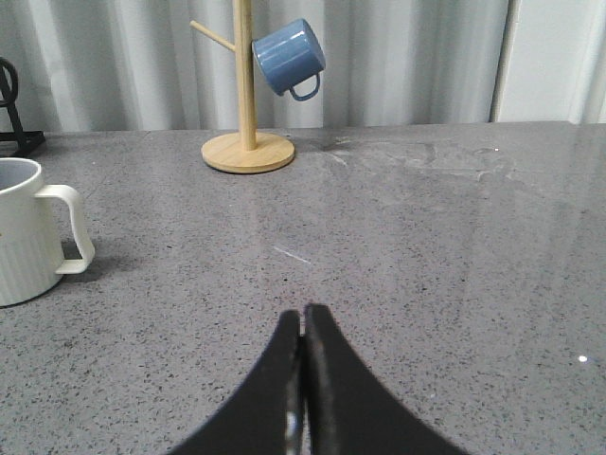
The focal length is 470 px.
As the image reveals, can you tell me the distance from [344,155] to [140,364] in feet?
1.366

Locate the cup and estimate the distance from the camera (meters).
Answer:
(24,232), 0.352 meters

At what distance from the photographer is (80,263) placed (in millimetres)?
394

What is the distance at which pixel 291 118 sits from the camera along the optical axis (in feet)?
2.530

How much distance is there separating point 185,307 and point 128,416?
99 mm

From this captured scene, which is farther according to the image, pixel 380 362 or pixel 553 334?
pixel 553 334

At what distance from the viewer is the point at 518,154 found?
63.8 centimetres

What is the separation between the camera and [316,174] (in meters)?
0.589

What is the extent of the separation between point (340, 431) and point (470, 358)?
278 millimetres

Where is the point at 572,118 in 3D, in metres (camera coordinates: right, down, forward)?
(0.434, -0.156, 0.751)

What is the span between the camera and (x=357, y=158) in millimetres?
636

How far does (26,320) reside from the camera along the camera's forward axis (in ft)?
1.158

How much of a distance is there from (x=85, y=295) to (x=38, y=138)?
0.410 meters

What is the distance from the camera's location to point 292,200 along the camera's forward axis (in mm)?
528

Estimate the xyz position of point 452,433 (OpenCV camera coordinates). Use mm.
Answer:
(85, 122, 264)

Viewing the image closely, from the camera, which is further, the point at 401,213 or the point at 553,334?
the point at 401,213

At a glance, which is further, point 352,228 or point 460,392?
point 352,228

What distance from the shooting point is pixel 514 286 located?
38.0cm
